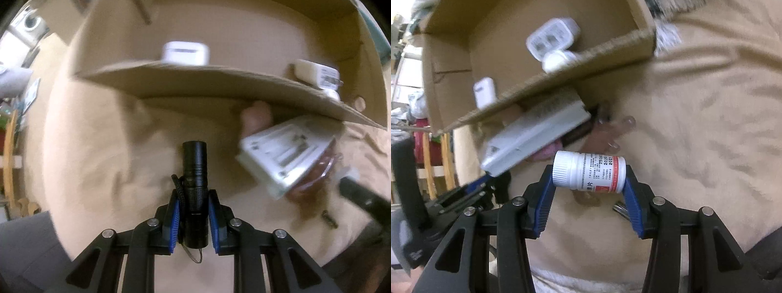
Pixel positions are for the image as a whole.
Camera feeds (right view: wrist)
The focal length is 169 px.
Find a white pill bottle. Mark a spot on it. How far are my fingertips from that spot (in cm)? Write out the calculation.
Where the fingertips would meet: pixel (590, 173), depth: about 12.9 cm
White pill bottle: pixel (588, 172), depth: about 10.3 cm
Ahead = object depth - fingertip depth = 10.3 - 12.9 = -2.6 cm
Right of the fingertips: about -0.1 cm
Down from the fingertips: about -0.8 cm
Distance = sqrt(ahead^2 + right^2 + down^2) = sqrt((-2.6)^2 + (-0.1)^2 + (-0.8)^2) = 2.7 cm
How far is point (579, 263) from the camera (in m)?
0.15
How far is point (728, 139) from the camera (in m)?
0.10
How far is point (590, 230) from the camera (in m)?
0.15
